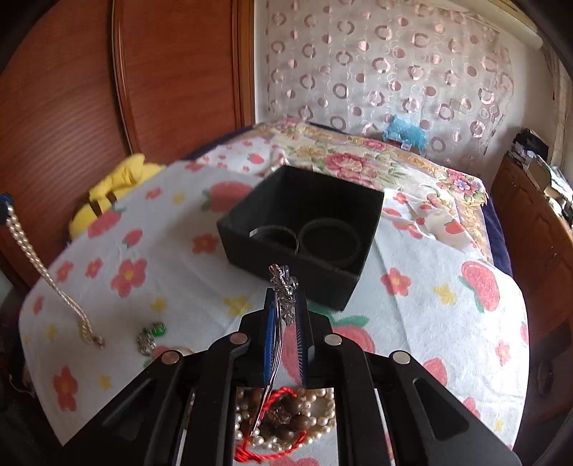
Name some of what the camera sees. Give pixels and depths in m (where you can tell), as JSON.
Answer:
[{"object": "silver hair comb", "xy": [283, 287], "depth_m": 0.118}, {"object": "red cord", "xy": [273, 456]}, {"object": "green-stone trinket", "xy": [152, 335], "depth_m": 0.164}]

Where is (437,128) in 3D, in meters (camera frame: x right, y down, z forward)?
(1.290, -0.962, 1.354)

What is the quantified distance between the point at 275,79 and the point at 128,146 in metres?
1.68

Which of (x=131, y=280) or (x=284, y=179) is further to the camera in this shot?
(x=284, y=179)

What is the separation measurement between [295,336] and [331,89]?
2048 mm

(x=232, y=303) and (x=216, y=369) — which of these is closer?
(x=216, y=369)

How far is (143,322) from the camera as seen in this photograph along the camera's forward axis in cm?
17.3

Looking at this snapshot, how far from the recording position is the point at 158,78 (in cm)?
60.8

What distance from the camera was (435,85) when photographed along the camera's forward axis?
112.6cm

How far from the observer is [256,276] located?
21.6 cm

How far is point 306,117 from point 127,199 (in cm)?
199.4

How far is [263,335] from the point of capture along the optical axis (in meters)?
0.08

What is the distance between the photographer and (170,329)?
17.3 cm

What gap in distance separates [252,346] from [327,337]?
2.9 centimetres

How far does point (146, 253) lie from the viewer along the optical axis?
0.770 ft

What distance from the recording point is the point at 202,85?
2.746ft

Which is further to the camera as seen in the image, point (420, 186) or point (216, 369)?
point (420, 186)

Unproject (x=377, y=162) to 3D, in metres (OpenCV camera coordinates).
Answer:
(0.470, -0.408, 1.012)
